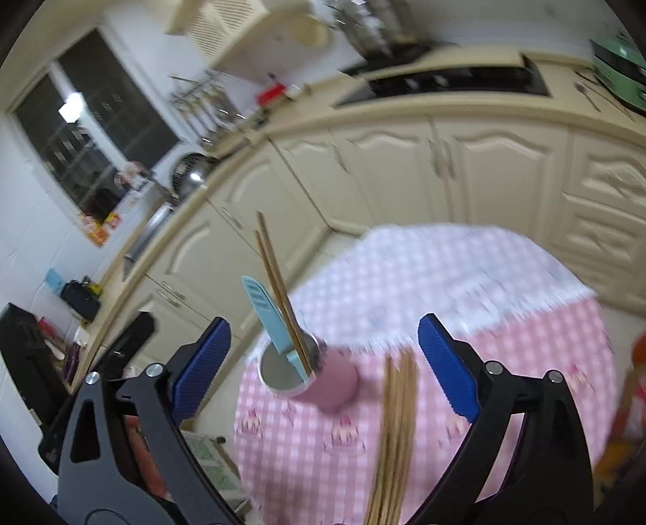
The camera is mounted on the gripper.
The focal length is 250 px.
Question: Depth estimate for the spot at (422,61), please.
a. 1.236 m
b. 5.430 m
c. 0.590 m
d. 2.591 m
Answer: c

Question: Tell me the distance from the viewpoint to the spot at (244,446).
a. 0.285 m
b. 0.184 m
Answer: a

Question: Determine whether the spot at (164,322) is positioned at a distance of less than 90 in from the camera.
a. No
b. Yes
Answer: b

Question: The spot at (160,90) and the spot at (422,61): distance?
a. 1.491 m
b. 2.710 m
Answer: a

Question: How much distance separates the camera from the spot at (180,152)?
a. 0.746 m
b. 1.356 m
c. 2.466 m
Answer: b

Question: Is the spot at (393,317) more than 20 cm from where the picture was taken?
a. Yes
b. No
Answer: a

